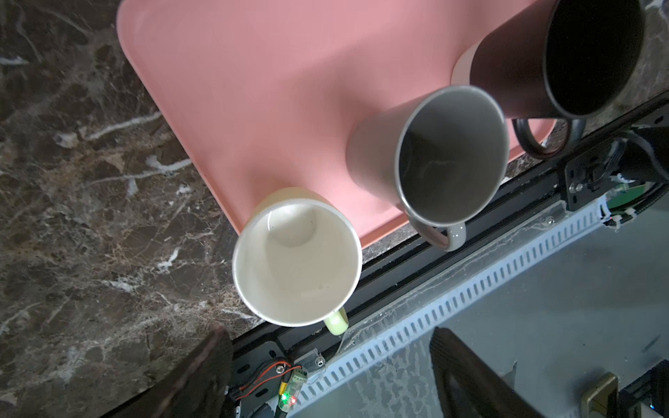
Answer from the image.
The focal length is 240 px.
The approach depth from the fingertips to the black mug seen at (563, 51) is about 177mm.
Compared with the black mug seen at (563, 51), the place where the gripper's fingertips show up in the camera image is lower.
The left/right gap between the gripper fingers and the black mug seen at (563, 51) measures 205mm to the right.
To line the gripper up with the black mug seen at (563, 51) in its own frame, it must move 111mm up.
